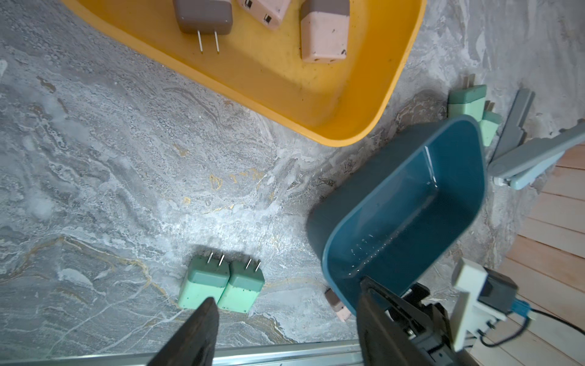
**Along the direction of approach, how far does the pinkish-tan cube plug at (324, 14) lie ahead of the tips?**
Approximately 0.161 m

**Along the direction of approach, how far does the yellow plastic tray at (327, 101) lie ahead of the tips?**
Approximately 0.180 m

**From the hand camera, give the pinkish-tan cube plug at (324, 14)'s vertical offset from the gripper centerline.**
0.132 m up

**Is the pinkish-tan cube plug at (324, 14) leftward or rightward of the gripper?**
Right

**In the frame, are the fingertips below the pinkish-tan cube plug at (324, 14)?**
Yes

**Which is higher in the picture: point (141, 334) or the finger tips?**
The finger tips

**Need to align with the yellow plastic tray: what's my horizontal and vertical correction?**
0.044 m to the right, 0.064 m up

